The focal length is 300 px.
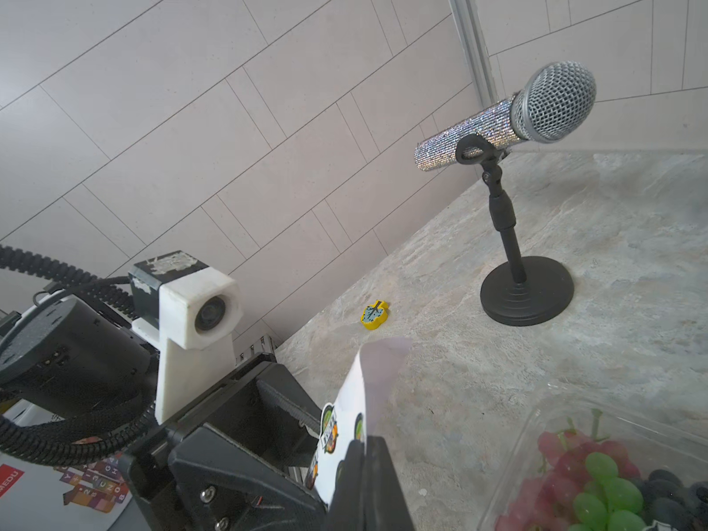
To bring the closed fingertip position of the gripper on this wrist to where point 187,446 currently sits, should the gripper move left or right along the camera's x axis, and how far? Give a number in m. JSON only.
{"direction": "left", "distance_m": 0.087}

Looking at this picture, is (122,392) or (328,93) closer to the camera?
(122,392)

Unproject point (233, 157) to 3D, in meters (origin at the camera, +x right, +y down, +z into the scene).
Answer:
(-0.230, -0.192, 0.592)

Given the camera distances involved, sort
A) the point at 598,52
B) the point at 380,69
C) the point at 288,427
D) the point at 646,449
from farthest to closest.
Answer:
the point at 380,69
the point at 598,52
the point at 646,449
the point at 288,427

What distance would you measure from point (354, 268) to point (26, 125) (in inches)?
23.90

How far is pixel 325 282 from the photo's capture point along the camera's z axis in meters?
0.731

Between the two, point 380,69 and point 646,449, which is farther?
point 380,69

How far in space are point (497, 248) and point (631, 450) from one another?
31.8 cm

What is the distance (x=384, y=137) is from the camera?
671 millimetres

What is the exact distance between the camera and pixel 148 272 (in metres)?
0.155

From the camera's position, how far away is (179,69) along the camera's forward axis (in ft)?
1.741

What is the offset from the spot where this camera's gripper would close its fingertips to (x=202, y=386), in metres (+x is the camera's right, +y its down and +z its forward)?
(-0.097, 0.014, 0.091)

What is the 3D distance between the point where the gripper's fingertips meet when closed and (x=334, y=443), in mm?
34

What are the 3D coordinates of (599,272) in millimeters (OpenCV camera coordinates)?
(316, 9, 371)

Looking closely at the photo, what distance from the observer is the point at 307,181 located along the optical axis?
64.8 centimetres

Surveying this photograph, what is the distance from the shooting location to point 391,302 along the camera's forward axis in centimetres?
55.8

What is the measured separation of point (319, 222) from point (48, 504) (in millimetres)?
641

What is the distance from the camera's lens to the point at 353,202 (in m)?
0.693

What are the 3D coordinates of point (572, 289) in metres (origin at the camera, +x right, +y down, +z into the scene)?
(0.280, 0.029, 0.368)

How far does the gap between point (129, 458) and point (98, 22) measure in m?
0.616

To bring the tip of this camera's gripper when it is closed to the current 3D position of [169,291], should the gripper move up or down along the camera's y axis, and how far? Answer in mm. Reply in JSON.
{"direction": "up", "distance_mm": 44}

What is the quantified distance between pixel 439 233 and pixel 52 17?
0.700 m

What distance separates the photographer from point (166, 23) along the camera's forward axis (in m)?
0.511

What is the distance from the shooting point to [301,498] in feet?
0.413

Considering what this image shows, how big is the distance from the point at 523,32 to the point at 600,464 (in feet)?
2.173

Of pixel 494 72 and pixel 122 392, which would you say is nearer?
pixel 122 392

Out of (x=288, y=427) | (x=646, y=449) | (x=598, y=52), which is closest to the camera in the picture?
(x=288, y=427)
